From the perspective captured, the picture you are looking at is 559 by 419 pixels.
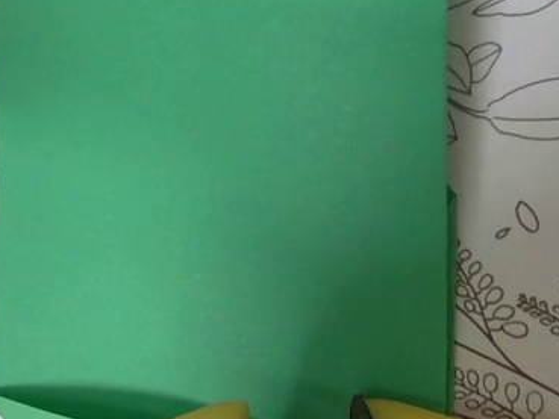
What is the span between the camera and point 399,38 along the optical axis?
0.084m

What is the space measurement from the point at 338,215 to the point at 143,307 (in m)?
0.044

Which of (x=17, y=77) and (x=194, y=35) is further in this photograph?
(x=17, y=77)

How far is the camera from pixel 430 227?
0.084 m

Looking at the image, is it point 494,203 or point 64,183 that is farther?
point 64,183

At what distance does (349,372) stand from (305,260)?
0.019 m

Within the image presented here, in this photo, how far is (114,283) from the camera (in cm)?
11.4

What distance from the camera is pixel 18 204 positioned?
126 millimetres

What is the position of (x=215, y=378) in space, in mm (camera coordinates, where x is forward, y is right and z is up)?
(105, -11, -30)

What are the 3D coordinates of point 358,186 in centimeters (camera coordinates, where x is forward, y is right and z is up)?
(8.9, 1.2, 0.3)

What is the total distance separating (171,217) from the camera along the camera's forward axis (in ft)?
0.349

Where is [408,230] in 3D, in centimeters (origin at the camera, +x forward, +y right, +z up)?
(8.6, 1.9, -0.3)

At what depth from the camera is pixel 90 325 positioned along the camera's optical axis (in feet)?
0.387

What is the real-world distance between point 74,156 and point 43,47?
0.023 metres

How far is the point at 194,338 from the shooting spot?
0.106 meters

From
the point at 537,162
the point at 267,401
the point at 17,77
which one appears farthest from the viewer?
the point at 17,77

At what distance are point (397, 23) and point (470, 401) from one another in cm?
5.6

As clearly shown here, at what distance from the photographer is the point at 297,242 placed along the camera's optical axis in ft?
0.310

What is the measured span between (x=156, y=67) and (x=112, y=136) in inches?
0.64

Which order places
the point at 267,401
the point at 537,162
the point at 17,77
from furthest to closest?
1. the point at 17,77
2. the point at 267,401
3. the point at 537,162

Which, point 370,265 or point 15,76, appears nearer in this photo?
point 370,265

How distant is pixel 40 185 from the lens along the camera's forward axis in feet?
0.401

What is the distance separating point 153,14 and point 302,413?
0.073 m
